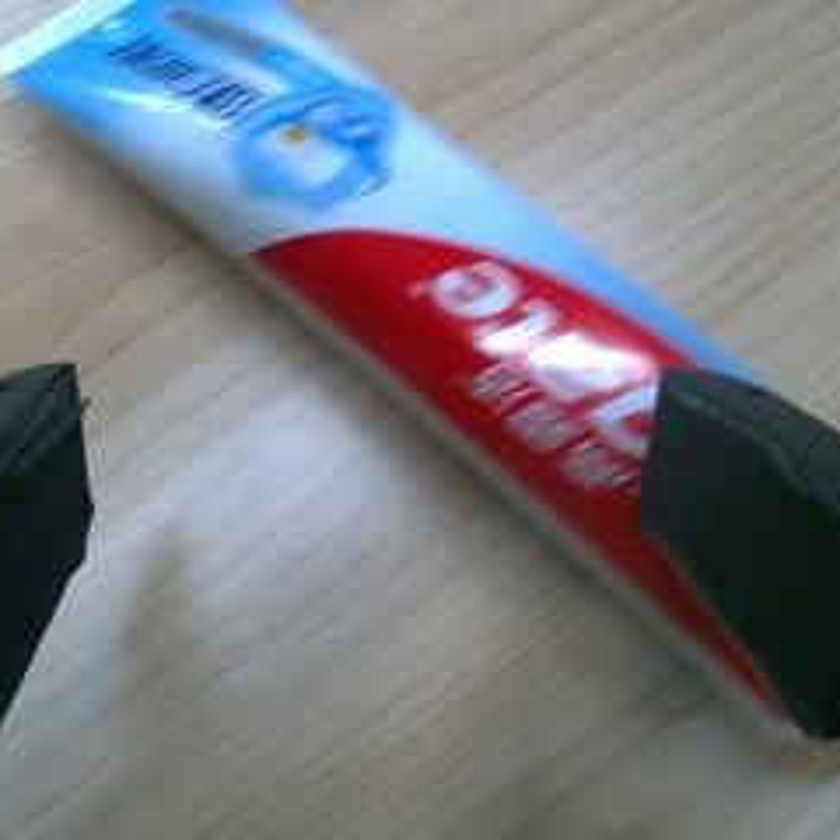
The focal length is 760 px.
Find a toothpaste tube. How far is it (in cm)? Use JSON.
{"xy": [495, 323], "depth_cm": 11.4}
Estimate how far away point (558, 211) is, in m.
0.158
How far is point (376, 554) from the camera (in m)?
0.132
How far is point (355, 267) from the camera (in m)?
0.123
